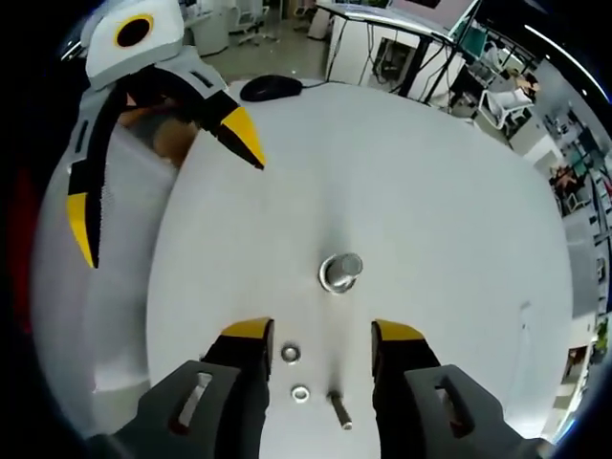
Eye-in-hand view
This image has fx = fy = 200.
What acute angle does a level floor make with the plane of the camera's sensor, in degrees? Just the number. 21
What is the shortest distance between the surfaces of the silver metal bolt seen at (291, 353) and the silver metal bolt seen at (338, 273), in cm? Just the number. 6.3
